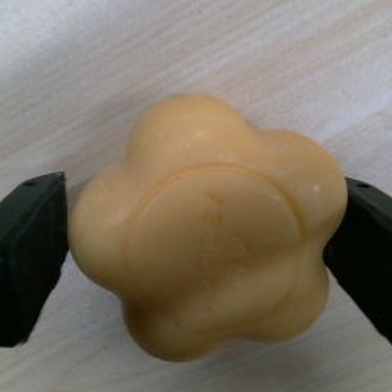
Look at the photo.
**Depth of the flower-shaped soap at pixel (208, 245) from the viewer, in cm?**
7.2 cm

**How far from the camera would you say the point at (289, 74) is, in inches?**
4.1 in

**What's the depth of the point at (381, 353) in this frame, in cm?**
13.0 cm

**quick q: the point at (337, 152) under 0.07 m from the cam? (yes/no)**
No

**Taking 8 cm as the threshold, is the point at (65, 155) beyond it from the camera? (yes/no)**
Yes

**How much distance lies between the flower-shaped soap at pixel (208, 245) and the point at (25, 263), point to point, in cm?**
3.7 cm

